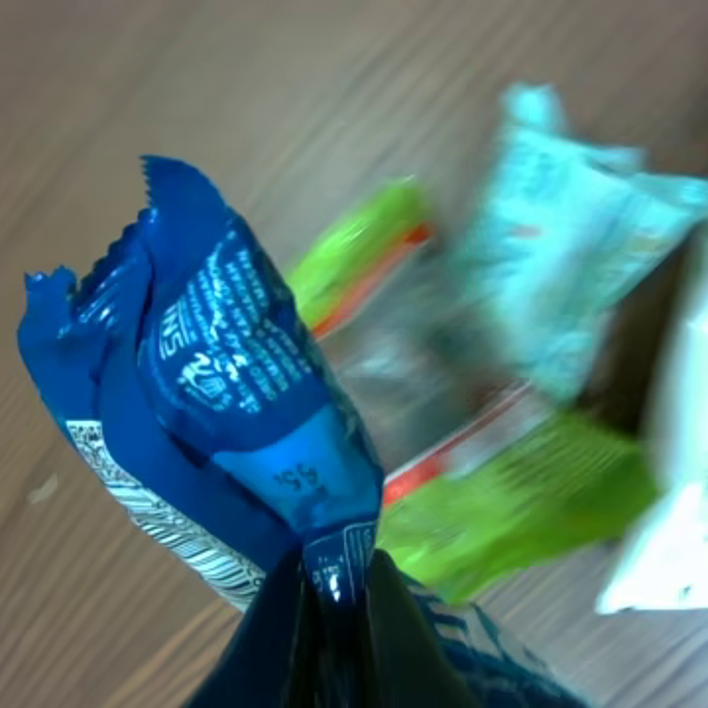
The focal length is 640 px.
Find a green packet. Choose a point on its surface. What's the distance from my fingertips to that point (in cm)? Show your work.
Where the fingertips would meet: pixel (332, 585), depth ≈ 9.5 cm
Green packet: pixel (518, 482), depth ≈ 24.3 cm
Forward = object depth − fingertip depth = 24.3 − 9.5 = 14.8 cm
Right of the fingertips ≈ 7.0 cm
Down from the fingertips ≈ 1.5 cm
Total distance = √(forward² + right² + down²) = √(14.8² + 7.0² + 1.5²) = 16.4 cm
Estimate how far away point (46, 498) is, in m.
0.346
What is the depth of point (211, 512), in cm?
8.8
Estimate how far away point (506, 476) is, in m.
0.243
